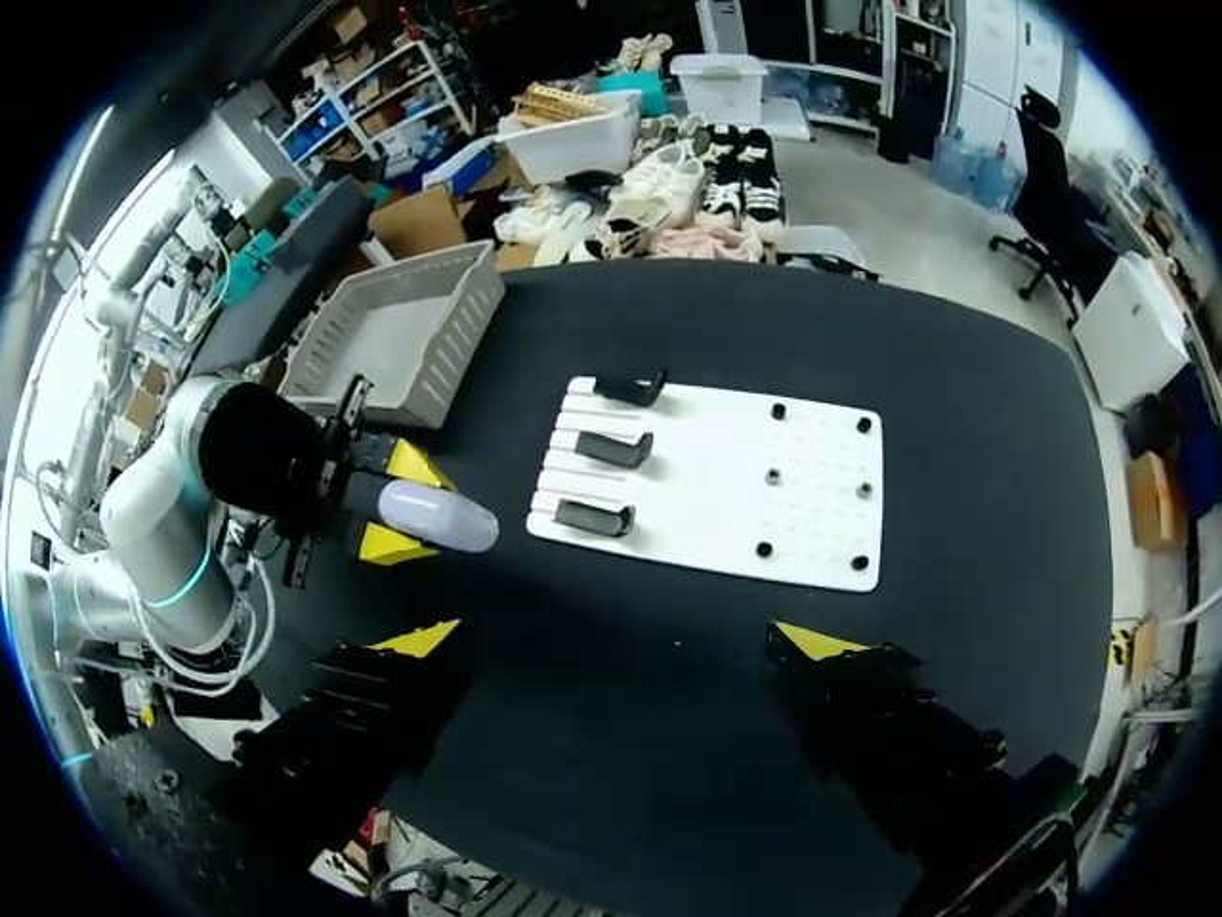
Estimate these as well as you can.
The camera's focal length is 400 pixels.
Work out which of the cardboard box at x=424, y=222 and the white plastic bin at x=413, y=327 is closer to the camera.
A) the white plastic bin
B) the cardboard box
A
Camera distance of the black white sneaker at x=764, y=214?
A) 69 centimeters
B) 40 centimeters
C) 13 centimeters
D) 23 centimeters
A
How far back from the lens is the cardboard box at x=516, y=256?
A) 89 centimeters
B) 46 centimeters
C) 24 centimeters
A
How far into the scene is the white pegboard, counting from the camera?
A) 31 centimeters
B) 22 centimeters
A
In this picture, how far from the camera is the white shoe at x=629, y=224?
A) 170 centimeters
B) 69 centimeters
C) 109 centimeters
B
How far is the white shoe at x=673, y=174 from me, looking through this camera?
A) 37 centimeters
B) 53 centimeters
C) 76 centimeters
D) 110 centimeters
C
